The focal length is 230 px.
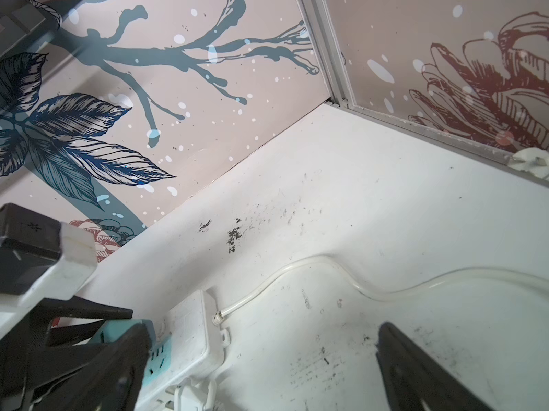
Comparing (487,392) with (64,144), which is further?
(64,144)

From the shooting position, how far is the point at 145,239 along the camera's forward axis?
1.663ft

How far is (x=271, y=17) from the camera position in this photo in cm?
45.5

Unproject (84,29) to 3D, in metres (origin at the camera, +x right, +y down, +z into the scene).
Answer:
(-0.338, -0.295, 0.388)

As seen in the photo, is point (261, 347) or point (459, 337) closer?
point (459, 337)

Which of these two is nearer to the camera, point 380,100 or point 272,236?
point 272,236

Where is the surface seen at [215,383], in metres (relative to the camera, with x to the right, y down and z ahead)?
(-0.056, 0.155, 0.214)

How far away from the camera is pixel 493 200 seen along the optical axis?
0.703ft

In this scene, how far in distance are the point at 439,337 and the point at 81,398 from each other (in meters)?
0.20

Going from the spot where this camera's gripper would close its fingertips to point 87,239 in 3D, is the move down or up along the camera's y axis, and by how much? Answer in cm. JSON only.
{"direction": "up", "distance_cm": 3.0}

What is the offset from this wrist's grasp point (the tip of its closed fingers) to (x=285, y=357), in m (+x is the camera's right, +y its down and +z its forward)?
(0.015, 0.078, 0.114)

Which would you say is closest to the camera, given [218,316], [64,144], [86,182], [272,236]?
[218,316]

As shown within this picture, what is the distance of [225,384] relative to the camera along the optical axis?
217 mm

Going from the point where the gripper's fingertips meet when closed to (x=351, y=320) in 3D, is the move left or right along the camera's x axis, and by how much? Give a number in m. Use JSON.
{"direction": "right", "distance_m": 0.071}

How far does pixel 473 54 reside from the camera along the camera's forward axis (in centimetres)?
25.0

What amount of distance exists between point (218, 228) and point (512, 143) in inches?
15.75

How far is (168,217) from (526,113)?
0.58 metres

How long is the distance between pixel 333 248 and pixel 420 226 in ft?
0.28

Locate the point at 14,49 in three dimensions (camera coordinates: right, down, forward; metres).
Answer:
(-0.454, -0.255, 0.375)

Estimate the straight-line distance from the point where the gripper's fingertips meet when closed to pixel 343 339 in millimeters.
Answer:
132

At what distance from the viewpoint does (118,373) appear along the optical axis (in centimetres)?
7.4

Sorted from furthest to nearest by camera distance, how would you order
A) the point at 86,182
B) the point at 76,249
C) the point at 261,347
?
the point at 86,182, the point at 261,347, the point at 76,249

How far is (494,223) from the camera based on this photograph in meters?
0.20

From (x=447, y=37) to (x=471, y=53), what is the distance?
0.101 ft

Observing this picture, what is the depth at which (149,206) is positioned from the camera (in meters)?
0.57

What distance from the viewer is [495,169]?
0.23m

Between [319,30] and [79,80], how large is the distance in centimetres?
48.0
